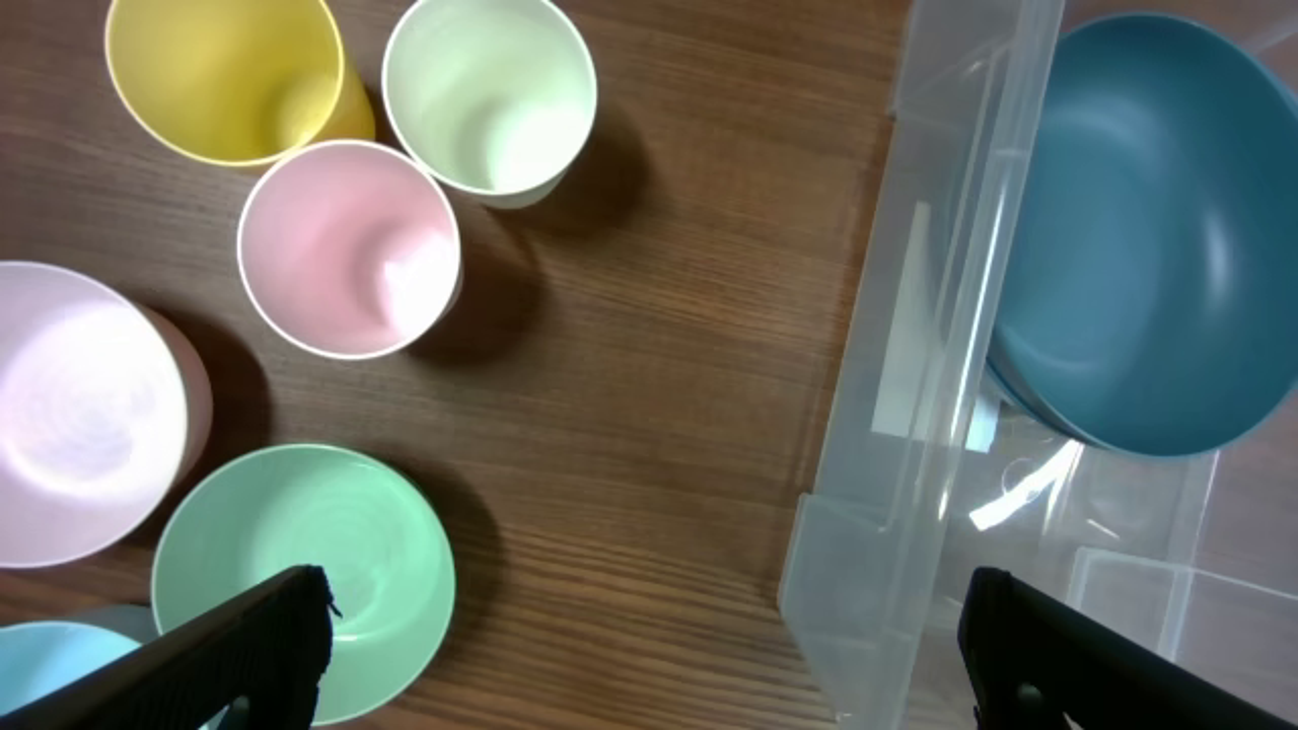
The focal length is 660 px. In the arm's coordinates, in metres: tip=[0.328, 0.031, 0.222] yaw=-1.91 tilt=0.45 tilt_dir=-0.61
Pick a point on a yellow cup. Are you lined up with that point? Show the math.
Yellow cup: pixel (236, 82)
Spot straight below the gripper: (587, 423)
Gap right in the image ≈ -0.151 m
Gap up in the image ≈ 0.149 m
Image right, in the arm's axes = (cos(yaw), sin(yaw)) = (cos(-1.91), sin(-1.91)) = (-0.333, -0.943)
Image up, in the arm's axes = (-sin(yaw), cos(yaw)) = (0.943, -0.333)
Move = gap right × image right + gap up × image up = -0.151 × (-0.333, -0.943) + 0.149 × (0.943, -0.333) = (0.191, 0.093) m
New position = tip + move = (0.328, 0.031) + (0.191, 0.093) = (0.519, 0.124) m
Distance to move = √(0.191² + 0.093²) = 0.212 m
Lined up (within 0.02 m)? 0.212 ≥ 0.02, so no
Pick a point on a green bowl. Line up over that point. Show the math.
Green bowl: pixel (305, 503)
Spot straight below the gripper: (587, 423)
Gap right in the image ≈ -0.134 m
Gap up in the image ≈ -0.038 m
Image right, in the arm's axes = (cos(yaw), sin(yaw)) = (cos(-1.91), sin(-1.91)) = (-0.333, -0.943)
Image up, in the arm's axes = (-sin(yaw), cos(yaw)) = (0.943, -0.333)
Move = gap right × image right + gap up × image up = -0.134 × (-0.333, -0.943) + (-0.038) × (0.943, -0.333) = (0.009, 0.139) m
New position = tip + move = (0.328, 0.031) + (0.009, 0.139) = (0.337, 0.170) m
Distance to move = √(0.009² + 0.139²) = 0.139 m
Lined up already (within 0.02 m)? 0.139 ≥ 0.02, so no
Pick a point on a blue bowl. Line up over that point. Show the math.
Blue bowl: pixel (1142, 351)
Spot straight below the gripper: (587, 423)
Gap right in the image ≈ 0.300 m
Gap up in the image ≈ 0.038 m
Image right, in the arm's axes = (cos(yaw), sin(yaw)) = (cos(-1.91), sin(-1.91)) = (-0.333, -0.943)
Image up, in the arm's axes = (-sin(yaw), cos(yaw)) = (0.943, -0.333)
Move = gap right × image right + gap up × image up = 0.300 × (-0.333, -0.943) + 0.038 × (0.943, -0.333) = (-0.064, -0.296) m
New position = tip + move = (0.328, 0.031) + (-0.064, -0.296) = (0.264, -0.265) m
Distance to move = √((-0.064)² + (-0.296)²) = 0.303 m
Lined up already (within 0.02 m)? 0.303 ≥ 0.02, so no
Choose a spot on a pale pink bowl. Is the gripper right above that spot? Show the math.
Pale pink bowl: pixel (349, 234)
Spot straight below the gripper: (587, 423)
Gap right in the image ≈ -0.110 m
Gap up in the image ≈ 0.089 m
Image right, in the arm's axes = (cos(yaw), sin(yaw)) = (cos(-1.91), sin(-1.91)) = (-0.333, -0.943)
Image up, in the arm's axes = (-sin(yaw), cos(yaw)) = (0.943, -0.333)
Move = gap right × image right + gap up × image up = -0.110 × (-0.333, -0.943) + 0.089 × (0.943, -0.333) = (0.121, 0.074) m
New position = tip + move = (0.328, 0.031) + (0.121, 0.074) = (0.449, 0.105) m
Distance to move = √(0.121² + 0.074²) = 0.142 m
Lined up (within 0.02 m)? 0.142 ≥ 0.02, so no
